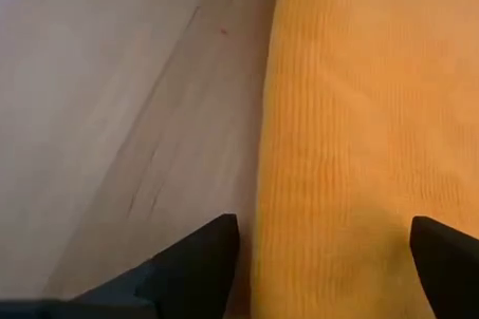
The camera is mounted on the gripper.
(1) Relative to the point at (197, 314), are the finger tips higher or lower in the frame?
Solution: higher
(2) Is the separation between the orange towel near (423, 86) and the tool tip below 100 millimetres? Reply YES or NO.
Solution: YES
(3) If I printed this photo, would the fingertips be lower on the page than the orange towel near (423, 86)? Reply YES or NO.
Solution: YES
